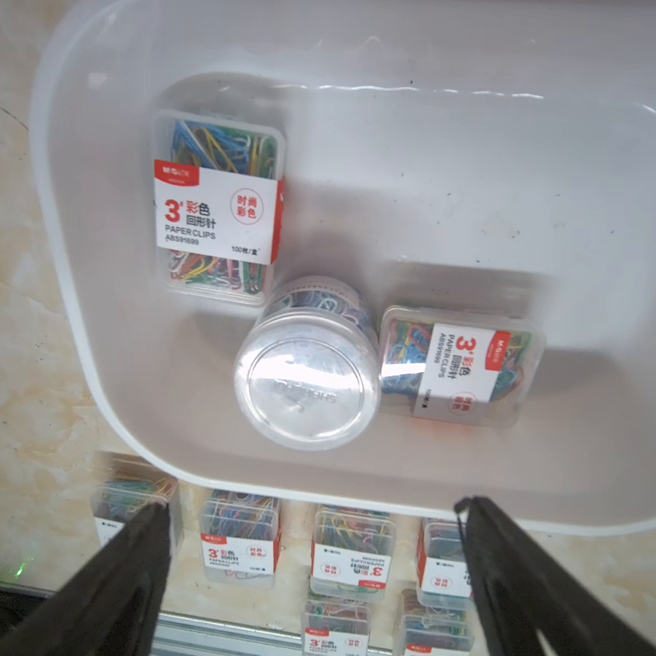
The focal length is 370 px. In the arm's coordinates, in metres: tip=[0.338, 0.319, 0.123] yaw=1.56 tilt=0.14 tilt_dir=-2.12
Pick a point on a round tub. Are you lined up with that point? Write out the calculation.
Round tub: at (306, 386)
Spot straight below the gripper: (331, 395)
Error right in the picture ≈ -0.010 m
Error up in the picture ≈ 0.003 m
Picture right, in the arm's axes = (cos(yaw), sin(yaw)) = (cos(1.56), sin(1.56)) = (0.011, 1.000)
Picture up, in the arm's axes = (-sin(yaw), cos(yaw)) = (-1.000, 0.011)
Move = error right * picture right + error up * picture up = -0.010 * (0.011, 1.000) + 0.003 * (-1.000, 0.011) = (-0.003, -0.010) m
New position = tip + move = (0.338, 0.319) + (-0.003, -0.010) = (0.335, 0.309) m
Distance to move = sqrt((-0.003)^2 + (-0.010)^2) = 0.010 m
Lined up (within 0.02 m)? 0.010 < 0.02, so yes
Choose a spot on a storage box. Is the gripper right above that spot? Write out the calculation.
Storage box: at (352, 483)
Spot straight below the gripper: (331, 395)
Error right in the picture ≈ 0.010 m
Error up in the picture ≈ -0.036 m
Picture right, in the arm's axes = (cos(yaw), sin(yaw)) = (cos(1.56), sin(1.56)) = (0.011, 1.000)
Picture up, in the arm's axes = (-sin(yaw), cos(yaw)) = (-1.000, 0.011)
Move = error right * picture right + error up * picture up = 0.010 * (0.011, 1.000) + (-0.036) * (-1.000, 0.011) = (0.036, 0.010) m
New position = tip + move = (0.338, 0.319) + (0.036, 0.010) = (0.374, 0.329) m
Distance to move = sqrt(0.036^2 + 0.010^2) = 0.037 m
Lined up (within 0.02 m)? 0.037 >= 0.02, so no
